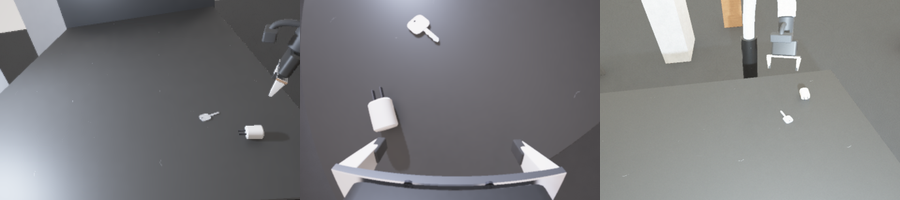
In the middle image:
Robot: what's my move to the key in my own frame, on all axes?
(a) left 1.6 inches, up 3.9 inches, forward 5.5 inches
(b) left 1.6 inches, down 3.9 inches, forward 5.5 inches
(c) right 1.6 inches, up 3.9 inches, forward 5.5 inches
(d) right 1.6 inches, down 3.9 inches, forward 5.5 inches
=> a
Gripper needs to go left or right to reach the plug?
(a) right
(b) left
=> b
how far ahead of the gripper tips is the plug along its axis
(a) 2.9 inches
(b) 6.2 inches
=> a
